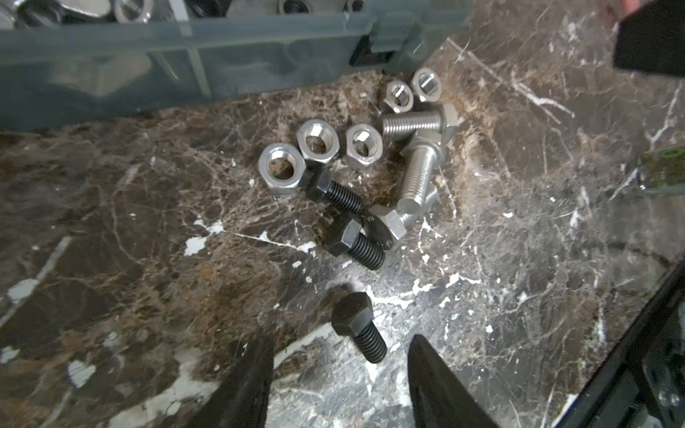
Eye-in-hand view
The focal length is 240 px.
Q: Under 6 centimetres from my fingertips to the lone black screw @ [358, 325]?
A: Yes
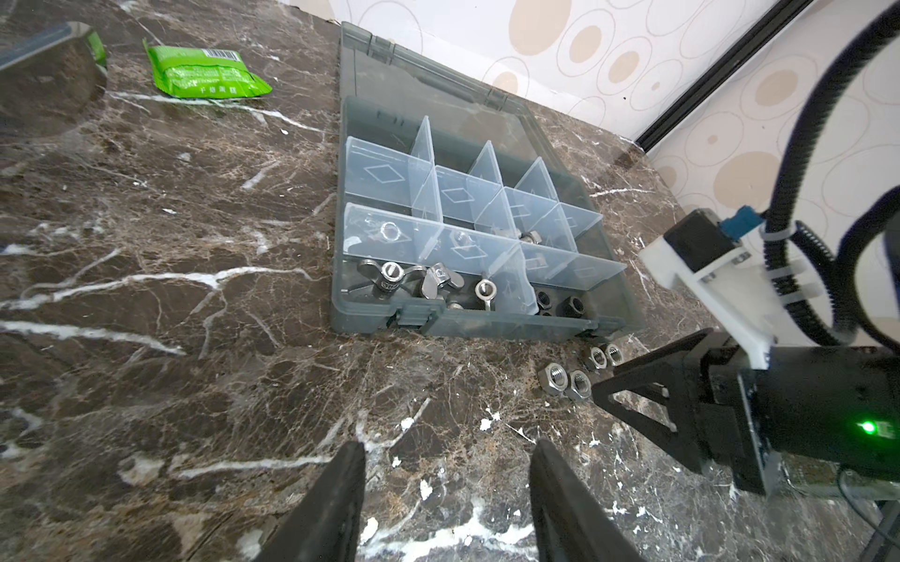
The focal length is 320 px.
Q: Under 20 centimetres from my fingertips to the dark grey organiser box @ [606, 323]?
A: No
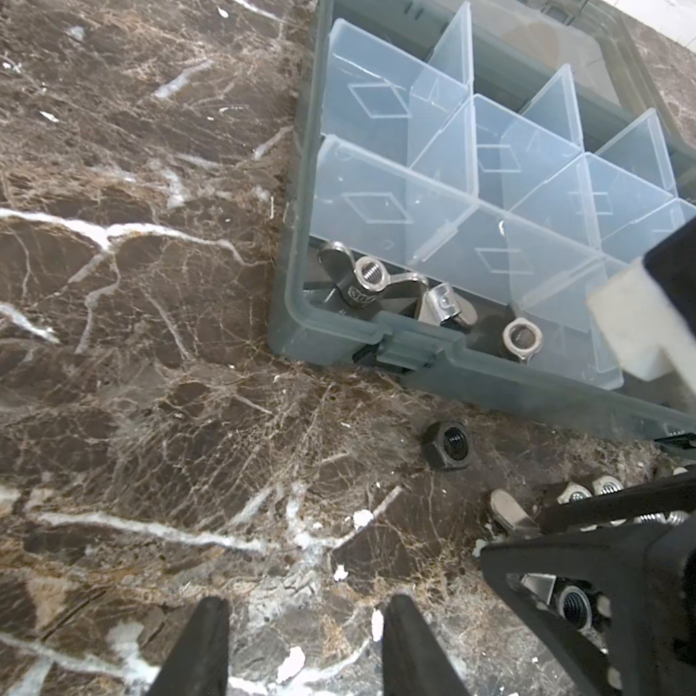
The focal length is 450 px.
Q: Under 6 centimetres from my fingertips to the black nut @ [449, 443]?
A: No
